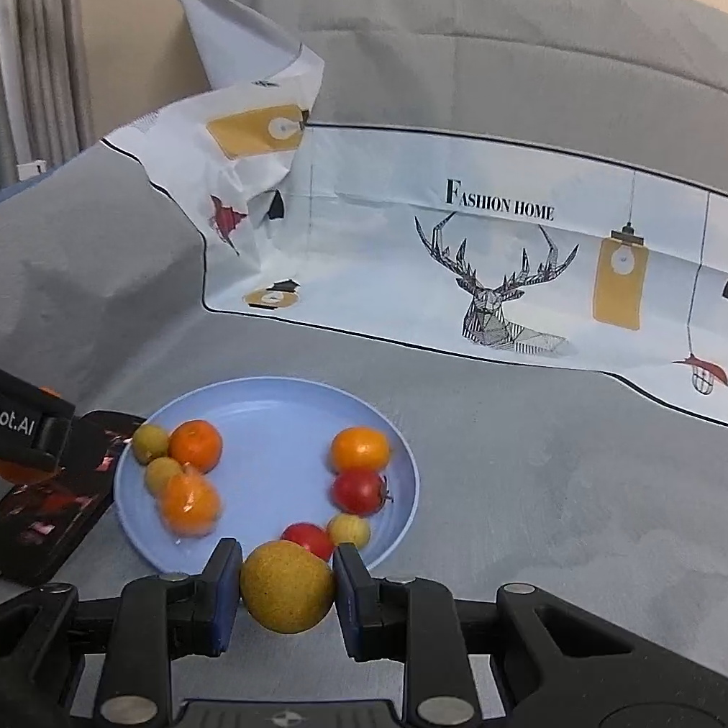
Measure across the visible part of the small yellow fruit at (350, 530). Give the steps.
True size ≈ 2.7 cm
Edges: (326, 527), (370, 534)
Size in the image = sqrt((370 - 326)^2 + (534 - 527)^2) = 45 px
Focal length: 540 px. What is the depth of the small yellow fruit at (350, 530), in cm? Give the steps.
Depth = focal length * true size / size in the image = 540 * 2.7 / 45 = 32.4 cm
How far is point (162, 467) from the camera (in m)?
0.350
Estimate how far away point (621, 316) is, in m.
0.525
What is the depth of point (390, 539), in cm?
31.8
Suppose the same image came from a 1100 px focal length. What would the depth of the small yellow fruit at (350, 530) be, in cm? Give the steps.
Depth = focal length * true size / size in the image = 1100 * 2.7 / 45 = 66.0 cm
